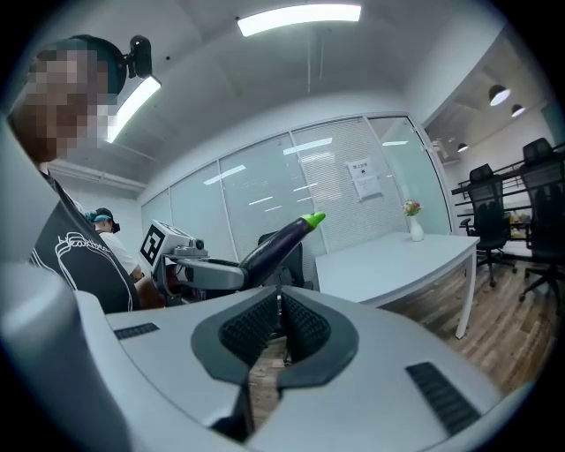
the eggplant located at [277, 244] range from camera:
0.16 m.
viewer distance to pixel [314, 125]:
1.60 m.
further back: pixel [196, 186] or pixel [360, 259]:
Pixel [196, 186].
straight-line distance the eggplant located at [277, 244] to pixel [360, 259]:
1.05 m.
